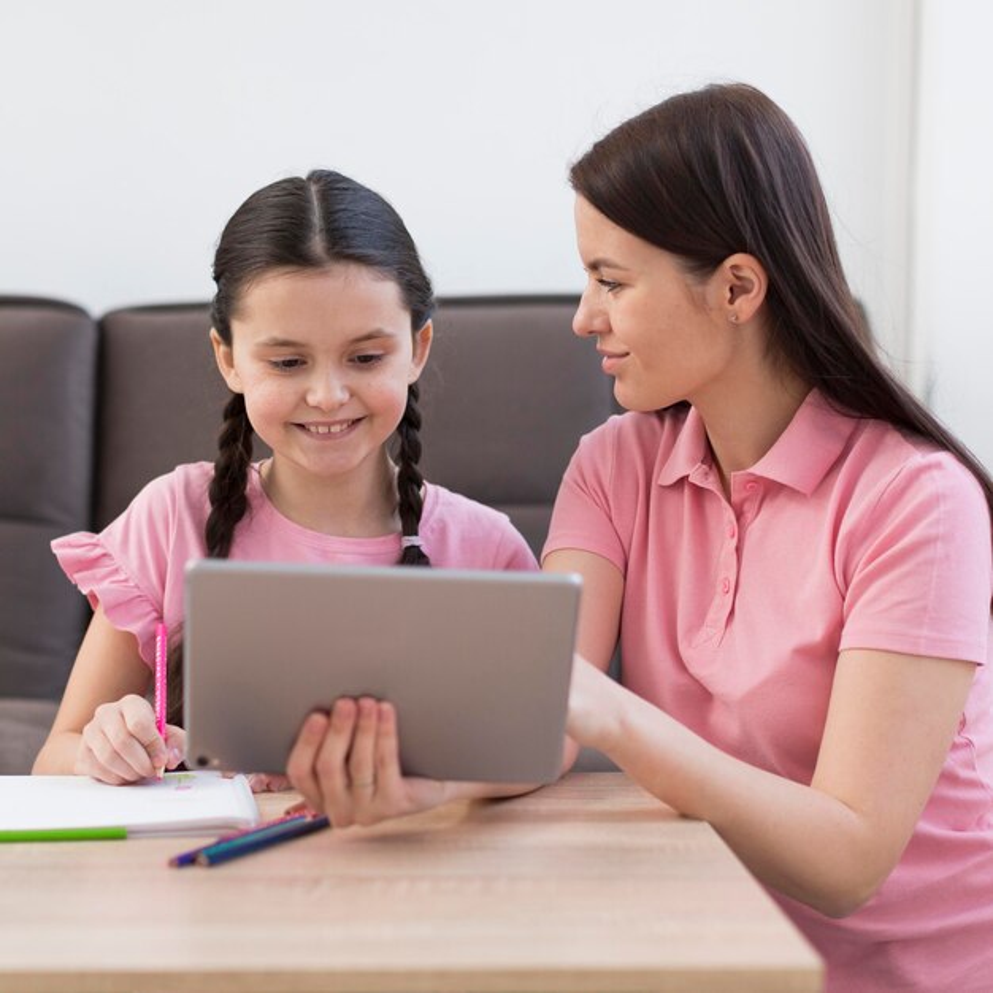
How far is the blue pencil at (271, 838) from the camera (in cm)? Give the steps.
Edge pixels: (198, 860), (327, 817)
Actual size across the view ≈ 9.0 cm
Apparent size = sqrt((327 - 198)^2 + (860 - 817)^2) = 136 px
Focal length ≈ 1450 px
Distance from the camera = focal length * actual size / apparent size = 1450 * 9.0 / 136 = 96.0 cm
